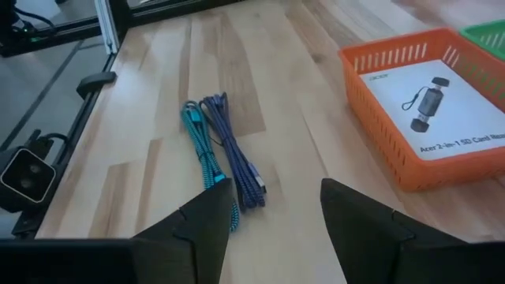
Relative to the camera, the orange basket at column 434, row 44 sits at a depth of 25.0 cm.
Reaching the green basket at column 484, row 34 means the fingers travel 20.6 cm to the right, 6.8 cm up and 16.4 cm forward.
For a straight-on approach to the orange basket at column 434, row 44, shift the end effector 16.7 cm to the right and 6.0 cm up.
